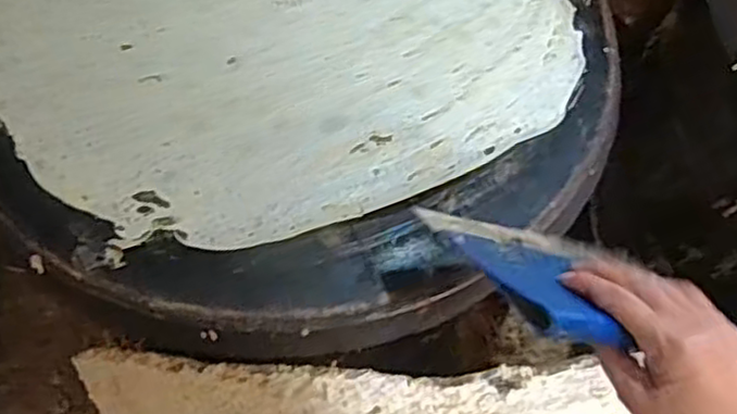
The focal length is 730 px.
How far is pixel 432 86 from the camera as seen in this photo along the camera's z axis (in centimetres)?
63.2

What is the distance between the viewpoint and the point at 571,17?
27.09 inches

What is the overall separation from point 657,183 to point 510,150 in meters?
0.449

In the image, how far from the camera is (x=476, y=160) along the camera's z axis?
1.999ft

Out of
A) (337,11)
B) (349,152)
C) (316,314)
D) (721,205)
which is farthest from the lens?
(721,205)

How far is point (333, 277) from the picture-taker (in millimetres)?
549

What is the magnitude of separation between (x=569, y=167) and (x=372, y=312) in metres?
0.211

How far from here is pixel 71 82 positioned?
0.602 metres

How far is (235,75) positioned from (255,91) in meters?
0.025

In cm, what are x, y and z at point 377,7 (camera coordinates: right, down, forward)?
(0.7, -18.7, 66.8)

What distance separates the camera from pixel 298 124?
0.600 m

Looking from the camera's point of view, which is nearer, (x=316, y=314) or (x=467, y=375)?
(x=316, y=314)

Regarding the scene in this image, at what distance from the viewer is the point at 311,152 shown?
59.3cm

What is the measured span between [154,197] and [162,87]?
0.345 feet

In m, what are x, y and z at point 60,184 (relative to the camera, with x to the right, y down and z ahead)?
(-0.244, -0.019, 0.559)

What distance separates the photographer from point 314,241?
56.1 cm

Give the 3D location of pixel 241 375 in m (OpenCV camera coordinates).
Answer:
(-0.108, 0.138, 0.626)

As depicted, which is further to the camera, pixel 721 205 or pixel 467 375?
pixel 721 205

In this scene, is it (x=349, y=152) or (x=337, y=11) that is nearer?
(x=349, y=152)

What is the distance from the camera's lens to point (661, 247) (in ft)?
3.320

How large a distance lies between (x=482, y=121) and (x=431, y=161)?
2.43 inches

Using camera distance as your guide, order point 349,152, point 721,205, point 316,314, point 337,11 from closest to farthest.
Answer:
point 316,314 → point 349,152 → point 337,11 → point 721,205

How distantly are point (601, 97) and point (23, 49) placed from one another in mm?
511
